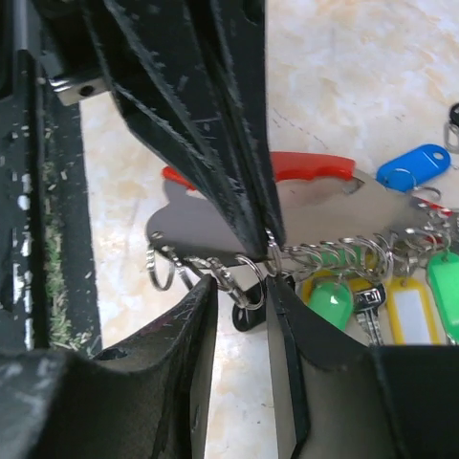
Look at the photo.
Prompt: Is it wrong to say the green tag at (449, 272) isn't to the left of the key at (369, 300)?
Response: no

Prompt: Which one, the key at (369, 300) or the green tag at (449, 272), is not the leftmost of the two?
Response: the green tag

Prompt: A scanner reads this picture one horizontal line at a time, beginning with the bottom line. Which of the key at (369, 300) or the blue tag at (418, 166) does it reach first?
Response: the key

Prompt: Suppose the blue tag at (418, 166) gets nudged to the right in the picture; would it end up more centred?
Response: no

